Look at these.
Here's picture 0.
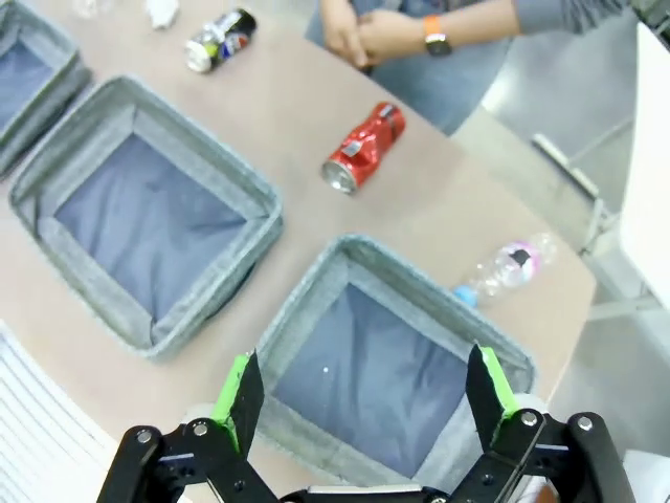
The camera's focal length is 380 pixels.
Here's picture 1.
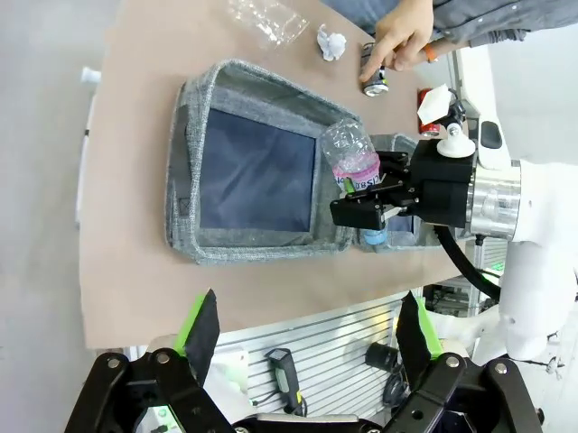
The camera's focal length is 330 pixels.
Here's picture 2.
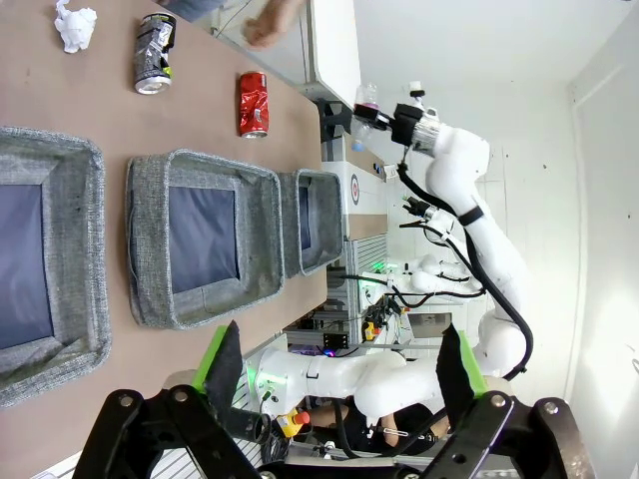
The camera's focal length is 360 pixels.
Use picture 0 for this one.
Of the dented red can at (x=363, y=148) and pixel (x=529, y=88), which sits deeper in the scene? pixel (x=529, y=88)
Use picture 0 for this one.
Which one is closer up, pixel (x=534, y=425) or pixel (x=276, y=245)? pixel (x=534, y=425)
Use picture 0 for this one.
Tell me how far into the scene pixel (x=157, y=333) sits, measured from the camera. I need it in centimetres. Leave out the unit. 39.0
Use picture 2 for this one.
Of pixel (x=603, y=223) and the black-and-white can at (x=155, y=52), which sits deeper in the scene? pixel (x=603, y=223)
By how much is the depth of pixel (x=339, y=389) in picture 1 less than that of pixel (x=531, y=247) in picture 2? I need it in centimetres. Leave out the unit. 227.6
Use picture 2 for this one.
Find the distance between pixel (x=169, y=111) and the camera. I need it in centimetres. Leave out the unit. 48.3
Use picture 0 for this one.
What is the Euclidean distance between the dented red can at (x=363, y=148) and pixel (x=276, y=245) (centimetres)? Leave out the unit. 15.8
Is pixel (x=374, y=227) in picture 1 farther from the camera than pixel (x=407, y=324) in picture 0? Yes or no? No
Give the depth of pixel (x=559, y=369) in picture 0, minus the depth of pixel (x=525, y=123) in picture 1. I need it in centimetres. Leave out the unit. -247.8
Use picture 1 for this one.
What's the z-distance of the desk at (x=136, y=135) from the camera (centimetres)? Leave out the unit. 34.8
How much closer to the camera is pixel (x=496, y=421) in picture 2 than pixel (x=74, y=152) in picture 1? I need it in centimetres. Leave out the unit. 82.1
